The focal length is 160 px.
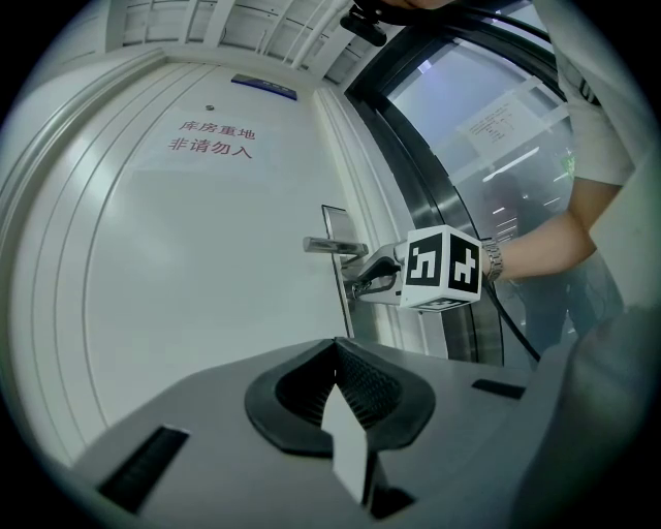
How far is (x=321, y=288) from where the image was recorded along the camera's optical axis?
11.14 inches

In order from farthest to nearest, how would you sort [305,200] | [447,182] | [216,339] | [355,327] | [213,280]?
[447,182] → [305,200] → [355,327] → [213,280] → [216,339]

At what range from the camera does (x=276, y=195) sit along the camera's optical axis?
0.289m

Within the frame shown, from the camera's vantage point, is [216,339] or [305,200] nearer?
[216,339]

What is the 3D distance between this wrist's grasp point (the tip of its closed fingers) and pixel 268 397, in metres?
0.070

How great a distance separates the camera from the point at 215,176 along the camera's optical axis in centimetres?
22.8

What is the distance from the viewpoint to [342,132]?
1.538ft

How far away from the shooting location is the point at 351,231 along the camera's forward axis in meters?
0.365

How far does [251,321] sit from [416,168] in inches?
32.41

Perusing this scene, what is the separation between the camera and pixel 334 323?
27.4cm

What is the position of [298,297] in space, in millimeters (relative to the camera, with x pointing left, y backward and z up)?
(54, -255, -55)

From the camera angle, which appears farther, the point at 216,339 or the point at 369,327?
the point at 369,327

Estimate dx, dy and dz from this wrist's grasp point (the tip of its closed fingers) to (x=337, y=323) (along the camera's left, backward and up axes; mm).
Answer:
(-3, -167, -57)

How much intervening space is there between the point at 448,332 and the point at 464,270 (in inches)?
19.01

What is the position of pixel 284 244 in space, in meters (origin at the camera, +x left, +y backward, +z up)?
(0.083, -0.269, 0.035)

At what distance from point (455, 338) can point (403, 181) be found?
2.134ft

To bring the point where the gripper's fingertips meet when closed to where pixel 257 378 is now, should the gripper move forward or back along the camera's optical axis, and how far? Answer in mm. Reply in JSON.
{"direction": "back", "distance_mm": 51}

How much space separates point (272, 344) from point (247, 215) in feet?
0.706

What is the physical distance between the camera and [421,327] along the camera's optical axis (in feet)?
1.095

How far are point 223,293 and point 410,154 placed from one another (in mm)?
898

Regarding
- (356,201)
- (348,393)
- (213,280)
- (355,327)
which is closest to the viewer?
(348,393)

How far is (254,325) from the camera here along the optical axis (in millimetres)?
203

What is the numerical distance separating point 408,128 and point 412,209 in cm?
50.1

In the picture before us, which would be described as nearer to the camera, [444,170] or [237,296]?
[237,296]

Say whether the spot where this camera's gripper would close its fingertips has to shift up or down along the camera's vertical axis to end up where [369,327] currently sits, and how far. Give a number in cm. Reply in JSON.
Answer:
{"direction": "down", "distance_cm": 7.7}

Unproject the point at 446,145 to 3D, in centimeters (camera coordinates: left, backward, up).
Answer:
(-50.6, -49.0, 52.2)

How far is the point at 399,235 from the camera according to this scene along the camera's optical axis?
39.4 cm
